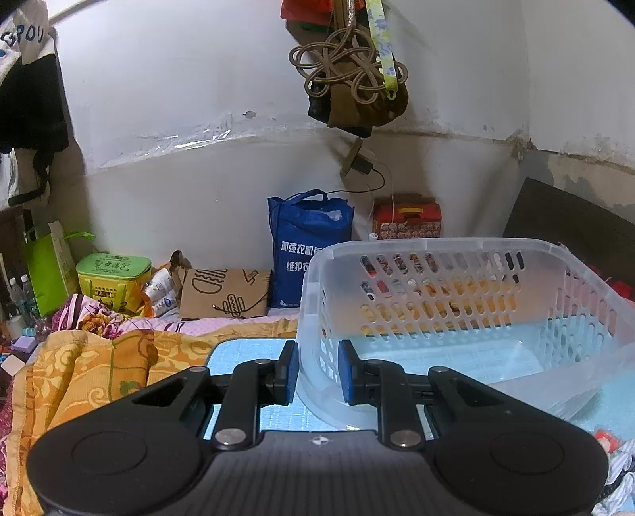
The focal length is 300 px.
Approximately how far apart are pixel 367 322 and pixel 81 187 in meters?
1.076

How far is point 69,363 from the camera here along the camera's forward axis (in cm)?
55.6

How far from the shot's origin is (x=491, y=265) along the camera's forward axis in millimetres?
262

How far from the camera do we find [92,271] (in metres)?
0.784

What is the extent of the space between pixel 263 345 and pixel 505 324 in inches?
11.33

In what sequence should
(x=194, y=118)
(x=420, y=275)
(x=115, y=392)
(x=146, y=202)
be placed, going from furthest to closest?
(x=146, y=202), (x=194, y=118), (x=115, y=392), (x=420, y=275)

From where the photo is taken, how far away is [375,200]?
1.012 metres

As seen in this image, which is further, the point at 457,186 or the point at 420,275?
the point at 457,186

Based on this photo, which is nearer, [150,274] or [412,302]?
[412,302]

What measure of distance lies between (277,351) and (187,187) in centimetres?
75.8

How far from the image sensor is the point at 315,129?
0.863 metres

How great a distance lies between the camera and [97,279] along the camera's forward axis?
776 millimetres

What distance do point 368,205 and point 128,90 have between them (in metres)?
0.940

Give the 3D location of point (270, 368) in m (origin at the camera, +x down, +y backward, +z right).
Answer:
(0.032, -0.105, -0.017)

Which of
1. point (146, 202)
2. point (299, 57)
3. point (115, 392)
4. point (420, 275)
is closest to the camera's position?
point (420, 275)

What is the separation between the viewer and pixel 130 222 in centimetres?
86.9

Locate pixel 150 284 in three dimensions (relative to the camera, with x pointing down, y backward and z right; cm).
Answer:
(1.0, -88.2, -55.9)

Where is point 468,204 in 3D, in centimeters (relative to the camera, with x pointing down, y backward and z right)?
(-32.2, -108.5, 63.6)

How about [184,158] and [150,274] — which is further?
[150,274]

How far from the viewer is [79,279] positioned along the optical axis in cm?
76.6

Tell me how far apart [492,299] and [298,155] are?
2.591 feet

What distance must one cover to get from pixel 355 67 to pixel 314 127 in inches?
11.29

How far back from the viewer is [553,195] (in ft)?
2.873
